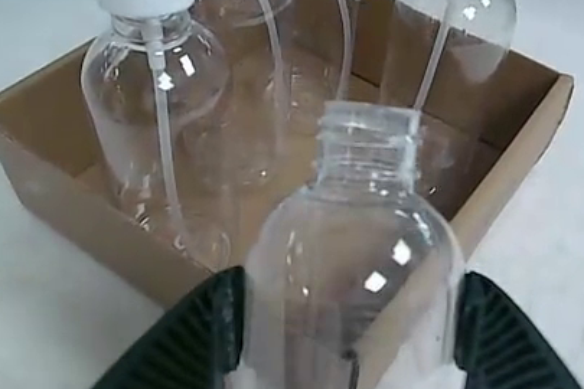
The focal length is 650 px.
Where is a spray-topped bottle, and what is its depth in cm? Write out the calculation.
Location: (157, 71)
Endpoints: (84, 60), (225, 58)
Size in the image = √((225 - 84)² + (60 - 58)²) = 141 px
Real size ≈ 3.7 cm
Distance from the camera = focal length × real size / size in the image = 650 × 3.7 / 141 = 17.1 cm
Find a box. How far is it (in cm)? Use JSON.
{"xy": [36, 124], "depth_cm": 22.4}
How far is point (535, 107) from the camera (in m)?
0.27
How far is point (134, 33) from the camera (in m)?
0.17
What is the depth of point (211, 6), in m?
0.20
